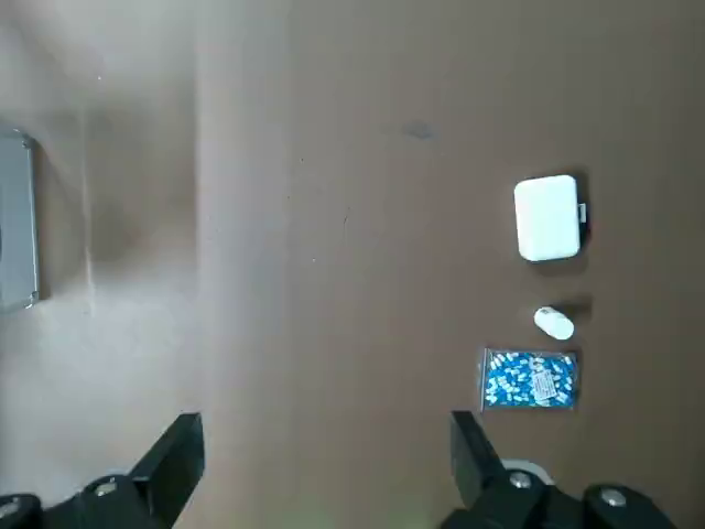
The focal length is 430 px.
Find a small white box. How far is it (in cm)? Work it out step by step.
Position in the image: (544, 201)
Endpoints: (543, 177), (551, 260)
Size in the image = sqrt((551 - 543)^2 + (260 - 177)^2) = 83 px
Real size ≈ 10.9 cm
Distance from the camera = focal length * real size / size in the image = 430 * 10.9 / 83 = 56.5 cm
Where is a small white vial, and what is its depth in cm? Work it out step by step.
Position in the image: (549, 320)
Endpoints: (537, 312), (572, 335)
Size in the image = sqrt((572 - 537)^2 + (335 - 312)^2) = 42 px
Real size ≈ 5.5 cm
Distance from the camera = focal length * real size / size in the image = 430 * 5.5 / 42 = 56.3 cm
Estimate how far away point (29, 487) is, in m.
0.682
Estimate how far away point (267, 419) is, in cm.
64.9
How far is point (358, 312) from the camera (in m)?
0.620
